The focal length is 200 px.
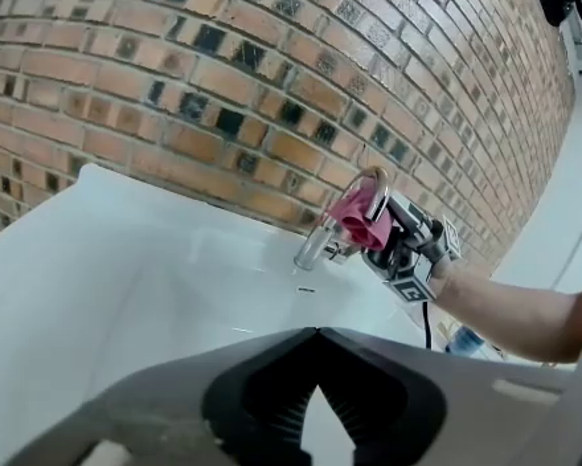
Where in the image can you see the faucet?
(323,234)

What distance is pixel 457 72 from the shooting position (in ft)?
1.041

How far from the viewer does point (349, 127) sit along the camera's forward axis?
0.377 m

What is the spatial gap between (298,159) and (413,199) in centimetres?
34.3

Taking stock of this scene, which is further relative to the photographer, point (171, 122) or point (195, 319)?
point (171, 122)

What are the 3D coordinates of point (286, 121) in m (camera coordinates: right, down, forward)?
(-0.011, -0.214, 0.350)

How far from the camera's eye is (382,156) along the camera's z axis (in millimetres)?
417

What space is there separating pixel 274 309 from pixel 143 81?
0.470m

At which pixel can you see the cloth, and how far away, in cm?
(357, 216), 26.1 cm

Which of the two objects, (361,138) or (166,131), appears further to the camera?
(361,138)

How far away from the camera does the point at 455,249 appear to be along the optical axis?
0.279 metres

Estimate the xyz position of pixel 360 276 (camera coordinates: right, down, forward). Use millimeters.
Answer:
(190, 120, 523)

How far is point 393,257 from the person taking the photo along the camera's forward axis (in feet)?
0.961

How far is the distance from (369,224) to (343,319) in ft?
0.743

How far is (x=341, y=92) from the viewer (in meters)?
0.335

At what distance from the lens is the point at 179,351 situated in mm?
228

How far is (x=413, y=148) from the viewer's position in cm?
41.4

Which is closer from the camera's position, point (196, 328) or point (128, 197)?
point (196, 328)

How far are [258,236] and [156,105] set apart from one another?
12.89 inches
